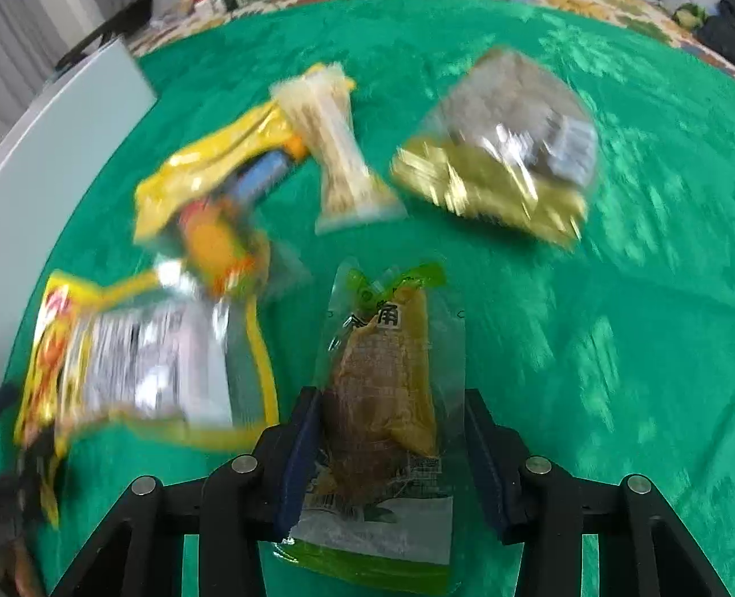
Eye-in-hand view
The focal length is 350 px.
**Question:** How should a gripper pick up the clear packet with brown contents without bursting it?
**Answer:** Close the jaws gently around the packet and lift it slowly, without squeezing hard.

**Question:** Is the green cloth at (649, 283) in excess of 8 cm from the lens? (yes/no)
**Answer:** Yes.

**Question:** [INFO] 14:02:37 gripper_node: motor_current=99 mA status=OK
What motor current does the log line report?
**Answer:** The log line reports a motor current of 99 mA.

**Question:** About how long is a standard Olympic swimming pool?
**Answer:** A standard Olympic swimming pool is 50 metres long.

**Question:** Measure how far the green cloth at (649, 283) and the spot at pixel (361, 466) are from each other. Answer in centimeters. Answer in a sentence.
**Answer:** The green cloth at (649, 283) and the spot at pixel (361, 466) sit about 14.6 cm from each other.

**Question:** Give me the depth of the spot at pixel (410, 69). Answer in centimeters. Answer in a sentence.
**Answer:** The depth of the spot at pixel (410, 69) is 22.4 cm.

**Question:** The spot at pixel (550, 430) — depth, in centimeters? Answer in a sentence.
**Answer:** From the lens, the spot at pixel (550, 430) is about 11.0 cm away.

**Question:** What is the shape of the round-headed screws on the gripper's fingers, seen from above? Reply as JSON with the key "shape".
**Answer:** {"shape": "circle"}

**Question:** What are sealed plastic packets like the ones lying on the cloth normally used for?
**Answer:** They are normally used to hold their contents and keep them clean and protected.

